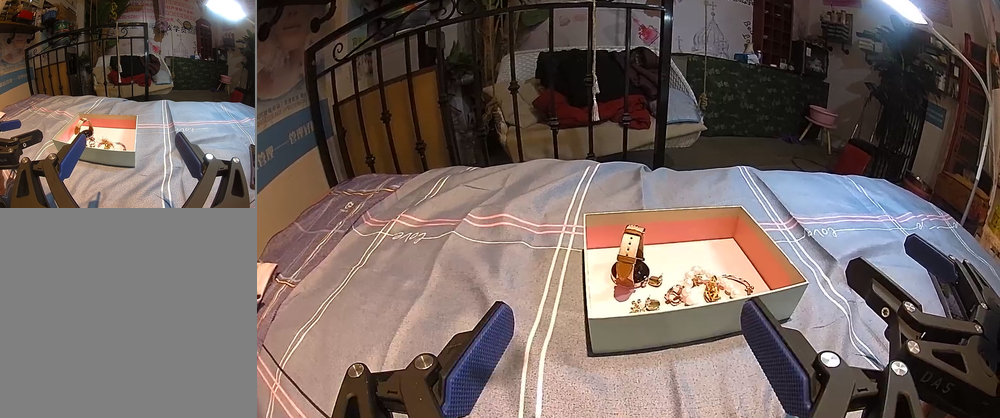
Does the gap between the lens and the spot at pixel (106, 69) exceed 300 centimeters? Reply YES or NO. NO
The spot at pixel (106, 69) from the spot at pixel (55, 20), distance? approximately 114.6 centimeters
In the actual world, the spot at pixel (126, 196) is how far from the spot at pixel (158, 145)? approximately 15.6 centimeters
